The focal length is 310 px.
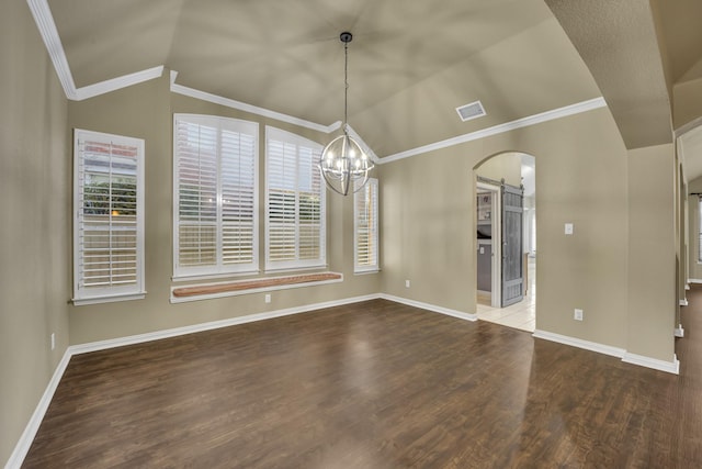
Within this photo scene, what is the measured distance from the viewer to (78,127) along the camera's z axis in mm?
3361

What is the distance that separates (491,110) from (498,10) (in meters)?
1.48

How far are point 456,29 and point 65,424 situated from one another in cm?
474

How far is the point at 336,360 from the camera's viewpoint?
329cm

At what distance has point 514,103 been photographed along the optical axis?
3.88 metres

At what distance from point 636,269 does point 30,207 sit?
212 inches

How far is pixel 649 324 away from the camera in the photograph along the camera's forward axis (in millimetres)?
3113

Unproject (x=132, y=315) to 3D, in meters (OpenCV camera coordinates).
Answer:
(-2.63, 0.98, 3.67)

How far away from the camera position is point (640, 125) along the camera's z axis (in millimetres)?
2730

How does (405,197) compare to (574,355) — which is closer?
(574,355)

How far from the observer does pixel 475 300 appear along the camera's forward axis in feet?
15.6

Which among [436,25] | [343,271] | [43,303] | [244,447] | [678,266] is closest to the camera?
[244,447]

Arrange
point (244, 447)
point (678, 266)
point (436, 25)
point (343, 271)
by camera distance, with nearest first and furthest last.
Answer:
1. point (244, 447)
2. point (436, 25)
3. point (678, 266)
4. point (343, 271)

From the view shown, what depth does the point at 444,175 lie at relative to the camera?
16.8ft

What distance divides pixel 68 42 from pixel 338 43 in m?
2.46

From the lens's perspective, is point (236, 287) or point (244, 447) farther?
point (236, 287)

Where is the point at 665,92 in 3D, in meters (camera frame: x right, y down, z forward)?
(2.25, -1.02, 2.19)

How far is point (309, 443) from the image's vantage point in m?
2.00

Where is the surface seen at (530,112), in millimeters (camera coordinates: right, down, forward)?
(2300, -1561, 3914)

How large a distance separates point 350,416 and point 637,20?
9.63 feet

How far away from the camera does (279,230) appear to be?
510cm

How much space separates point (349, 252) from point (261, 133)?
8.47 ft

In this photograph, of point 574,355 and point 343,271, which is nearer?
point 574,355
